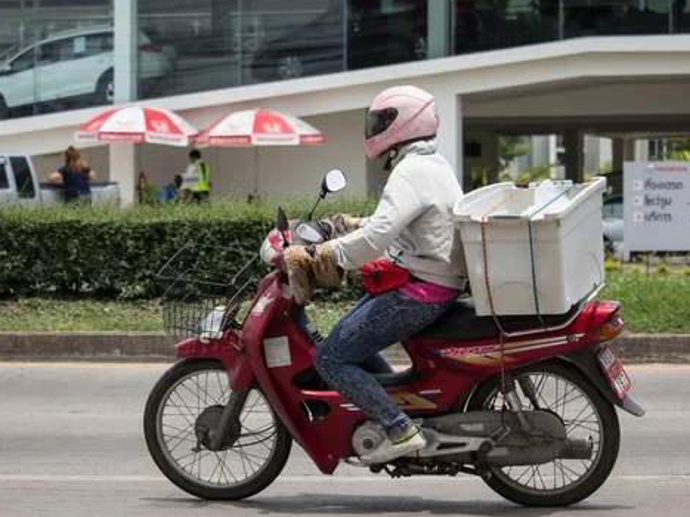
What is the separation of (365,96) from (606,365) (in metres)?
22.5

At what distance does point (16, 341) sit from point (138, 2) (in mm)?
16664

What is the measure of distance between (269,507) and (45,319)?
745 centimetres

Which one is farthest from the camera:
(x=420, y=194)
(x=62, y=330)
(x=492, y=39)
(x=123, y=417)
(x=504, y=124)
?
(x=504, y=124)

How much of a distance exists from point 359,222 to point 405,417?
3.12ft

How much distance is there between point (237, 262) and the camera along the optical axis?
48.2 feet

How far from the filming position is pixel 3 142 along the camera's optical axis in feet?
96.9

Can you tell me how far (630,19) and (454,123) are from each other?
3.99 metres

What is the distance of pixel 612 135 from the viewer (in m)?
43.9

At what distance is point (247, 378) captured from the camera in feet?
22.3

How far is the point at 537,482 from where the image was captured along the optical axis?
22.3 ft

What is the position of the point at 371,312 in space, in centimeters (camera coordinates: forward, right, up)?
(652, 12, -24)

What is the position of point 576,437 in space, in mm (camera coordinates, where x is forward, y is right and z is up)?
(6593, 1063, -823)

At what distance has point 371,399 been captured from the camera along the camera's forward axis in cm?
648

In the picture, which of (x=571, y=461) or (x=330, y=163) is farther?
(x=330, y=163)

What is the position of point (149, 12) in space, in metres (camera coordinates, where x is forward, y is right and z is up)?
(28.57, -3.88, 4.90)

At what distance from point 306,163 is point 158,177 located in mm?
3401

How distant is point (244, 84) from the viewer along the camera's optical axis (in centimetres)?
2841

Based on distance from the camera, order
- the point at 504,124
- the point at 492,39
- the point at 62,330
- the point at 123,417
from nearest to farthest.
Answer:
the point at 123,417, the point at 62,330, the point at 492,39, the point at 504,124

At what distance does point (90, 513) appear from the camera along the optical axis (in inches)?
271

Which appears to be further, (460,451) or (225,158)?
(225,158)

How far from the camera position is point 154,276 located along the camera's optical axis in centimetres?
1486

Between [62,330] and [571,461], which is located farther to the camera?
[62,330]
